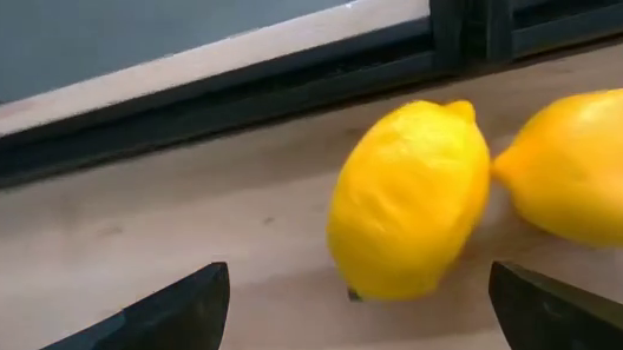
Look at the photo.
Operator: Teleop check: in the wrist view, should I jog up or down to line up with the yellow lemon at (x=410, y=196), and how far?
Robot: 21 millimetres up
Operator: Right or left: which way to slide the gripper toward the yellow lemon at (x=410, y=196)?
Robot: right
Operator: What is the projected distance from the fingertips to the yellow lemon at (x=410, y=196) along the approach direction?
Robot: 11 millimetres
